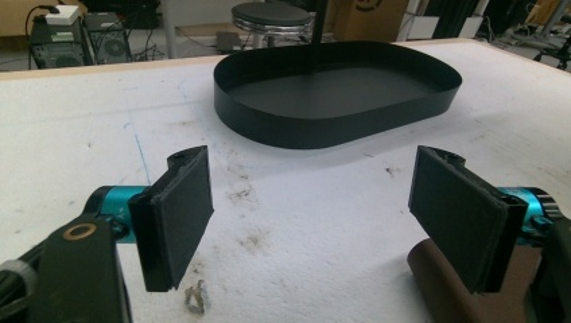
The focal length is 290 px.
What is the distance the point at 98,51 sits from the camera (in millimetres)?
1343

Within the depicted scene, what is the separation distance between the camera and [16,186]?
18.2 cm

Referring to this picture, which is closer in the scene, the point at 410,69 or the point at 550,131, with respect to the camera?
the point at 550,131

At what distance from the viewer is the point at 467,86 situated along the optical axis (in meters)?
0.398

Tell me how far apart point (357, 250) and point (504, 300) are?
0.243 ft

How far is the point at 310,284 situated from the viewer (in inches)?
6.03

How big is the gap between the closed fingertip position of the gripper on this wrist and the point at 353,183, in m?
0.113

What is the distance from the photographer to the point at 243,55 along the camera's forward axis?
31.8cm

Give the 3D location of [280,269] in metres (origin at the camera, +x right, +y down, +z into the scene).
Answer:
(-0.003, 0.059, 0.158)

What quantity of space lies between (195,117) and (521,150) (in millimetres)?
314

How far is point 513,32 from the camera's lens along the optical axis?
3317 mm

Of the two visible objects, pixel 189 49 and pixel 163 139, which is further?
pixel 189 49

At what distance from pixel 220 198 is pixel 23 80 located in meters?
0.255

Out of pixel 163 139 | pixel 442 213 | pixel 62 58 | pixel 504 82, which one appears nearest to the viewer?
pixel 442 213

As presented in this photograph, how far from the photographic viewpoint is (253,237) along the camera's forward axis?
0.172m

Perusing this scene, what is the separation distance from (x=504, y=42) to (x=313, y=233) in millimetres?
4180

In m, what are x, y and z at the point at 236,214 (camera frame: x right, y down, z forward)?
(-0.031, 0.033, 0.184)

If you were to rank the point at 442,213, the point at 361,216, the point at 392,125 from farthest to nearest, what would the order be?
1. the point at 392,125
2. the point at 361,216
3. the point at 442,213

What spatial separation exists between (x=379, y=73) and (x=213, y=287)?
1.155 ft

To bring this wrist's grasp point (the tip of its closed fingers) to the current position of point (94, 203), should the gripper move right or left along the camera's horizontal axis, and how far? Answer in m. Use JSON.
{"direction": "left", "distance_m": 0.060}

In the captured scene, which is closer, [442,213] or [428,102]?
[442,213]

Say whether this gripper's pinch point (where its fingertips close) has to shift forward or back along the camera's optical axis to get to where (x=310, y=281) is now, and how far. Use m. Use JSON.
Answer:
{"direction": "forward", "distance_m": 0.041}

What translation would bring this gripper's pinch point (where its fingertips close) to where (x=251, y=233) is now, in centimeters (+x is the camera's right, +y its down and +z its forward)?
(-3.0, 3.5, 6.0)

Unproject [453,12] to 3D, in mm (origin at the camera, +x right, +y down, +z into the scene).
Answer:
(838, -746, 1450)

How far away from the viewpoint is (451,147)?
273 mm

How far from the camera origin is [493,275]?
0.072m

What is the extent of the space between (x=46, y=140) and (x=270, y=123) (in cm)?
16.9
